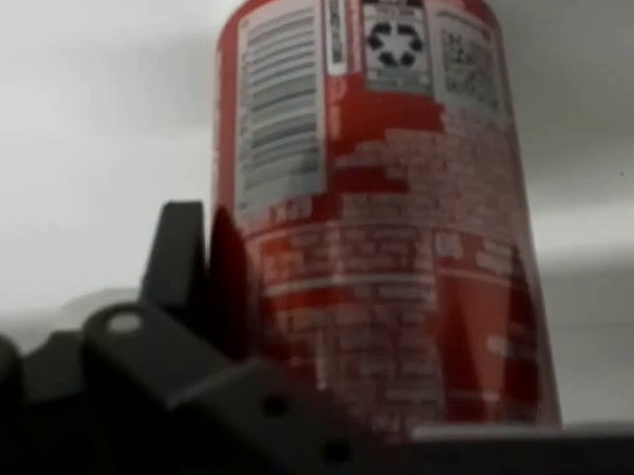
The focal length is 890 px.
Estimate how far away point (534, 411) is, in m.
0.132
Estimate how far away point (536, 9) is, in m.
0.171
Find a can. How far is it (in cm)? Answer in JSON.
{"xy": [376, 285], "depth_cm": 13.1}
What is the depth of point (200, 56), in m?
0.185
